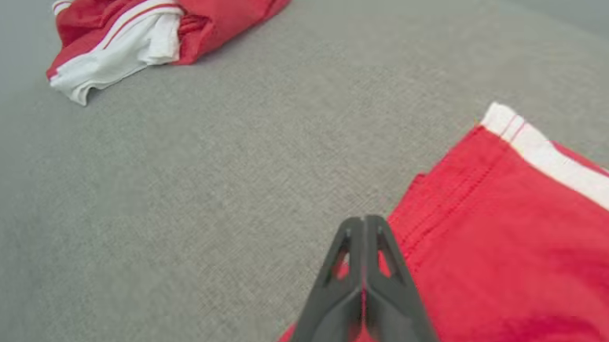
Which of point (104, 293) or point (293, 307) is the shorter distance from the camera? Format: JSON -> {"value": "point (293, 307)"}
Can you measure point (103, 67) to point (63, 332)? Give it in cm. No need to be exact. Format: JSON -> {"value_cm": 23}
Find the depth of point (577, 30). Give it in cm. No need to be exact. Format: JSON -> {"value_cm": 31}
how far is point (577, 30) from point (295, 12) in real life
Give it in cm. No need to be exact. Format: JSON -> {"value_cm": 25}
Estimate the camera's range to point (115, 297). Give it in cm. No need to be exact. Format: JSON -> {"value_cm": 24}
